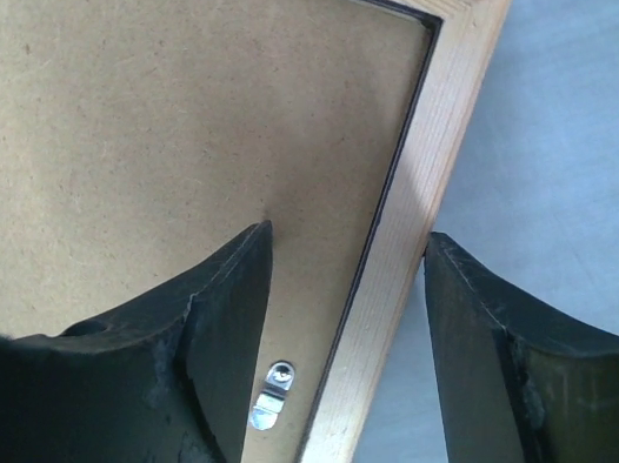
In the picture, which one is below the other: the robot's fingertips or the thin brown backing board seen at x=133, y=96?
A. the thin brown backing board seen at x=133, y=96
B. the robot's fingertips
B
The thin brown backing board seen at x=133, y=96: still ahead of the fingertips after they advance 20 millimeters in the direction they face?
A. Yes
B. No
A
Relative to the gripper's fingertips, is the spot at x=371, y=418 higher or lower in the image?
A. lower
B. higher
A
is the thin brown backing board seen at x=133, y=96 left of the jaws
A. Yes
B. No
A
